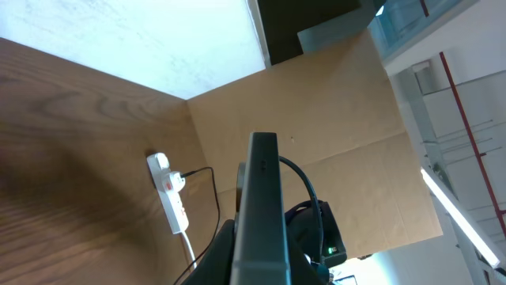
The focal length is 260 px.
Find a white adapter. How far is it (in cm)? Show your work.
Location: (169, 181)
Endpoints: (159, 153), (187, 228)
Span in the image = sqrt((187 - 159)**2 + (228 - 153)**2) = 80 px
Physical span ~ 20.6 cm
Depth = focal length * physical span / span in the image = 260 * 20.6 / 80 = 67.0 cm
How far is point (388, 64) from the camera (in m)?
2.739
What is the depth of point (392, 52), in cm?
258.4
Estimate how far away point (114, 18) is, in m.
0.417
